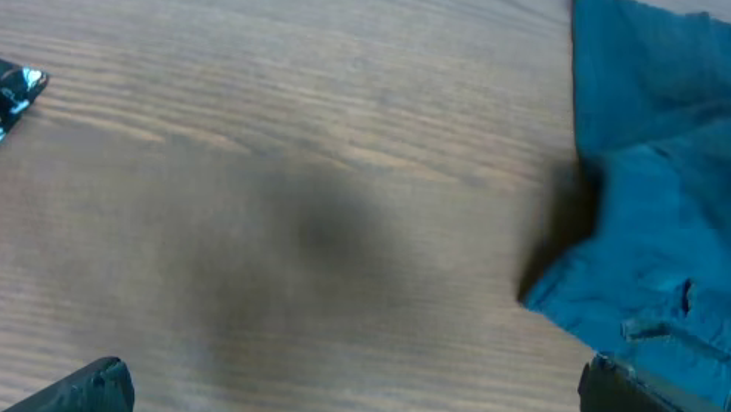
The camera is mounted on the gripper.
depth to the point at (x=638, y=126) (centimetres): 44.2
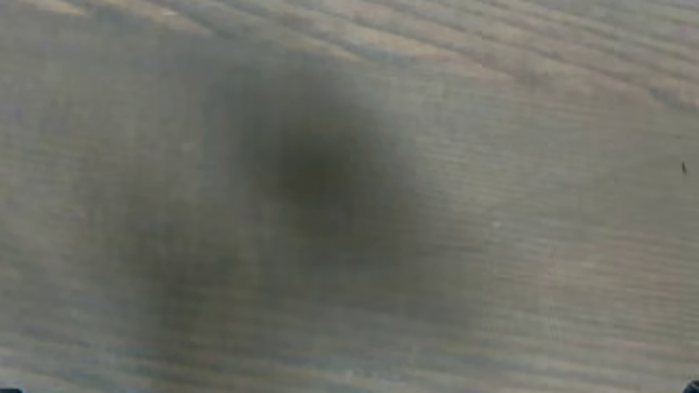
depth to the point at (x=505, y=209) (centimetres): 32.8
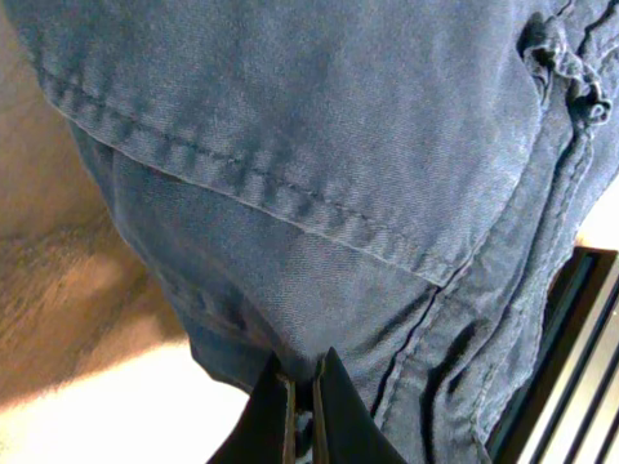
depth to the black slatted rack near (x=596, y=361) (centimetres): 17.0
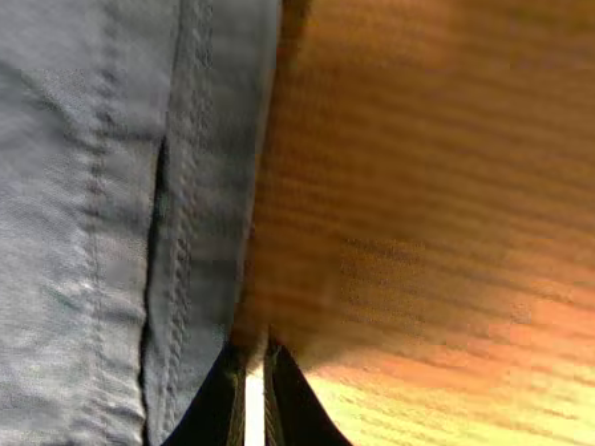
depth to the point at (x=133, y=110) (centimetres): 7.6
